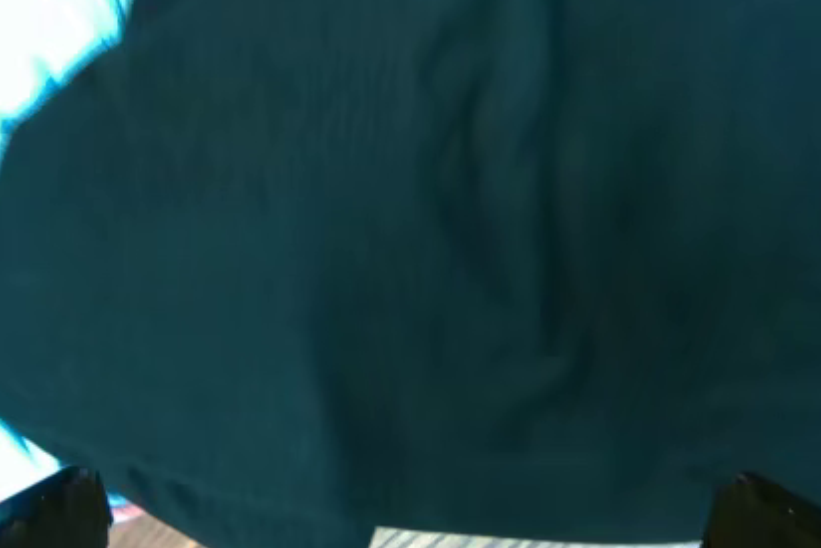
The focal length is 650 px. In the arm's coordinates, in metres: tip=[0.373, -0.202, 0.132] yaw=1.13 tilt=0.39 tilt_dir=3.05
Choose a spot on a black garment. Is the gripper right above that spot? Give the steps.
Black garment: at (473, 250)
Spot straight below the gripper: (449, 379)
Gap right in the picture ≈ 0.006 m
Gap up in the picture ≈ 0.035 m
Picture right, in the arm's axes = (cos(yaw), sin(yaw)) = (cos(1.13), sin(1.13)) = (0.427, 0.904)
Picture up, in the arm's axes = (-sin(yaw), cos(yaw)) = (-0.904, 0.427)
Move = gap right · picture right + gap up · picture up = 0.006 · (0.427, 0.904) + 0.035 · (-0.904, 0.427) = (-0.029, 0.020) m
Goal = tip + move = (0.373, -0.202) + (-0.029, 0.020) = (0.344, -0.182) m
Distance to move = √((-0.029)² + 0.020²) = 0.035 m
Lined up (within 0.02 m)? 0.035 ≥ 0.02, so no
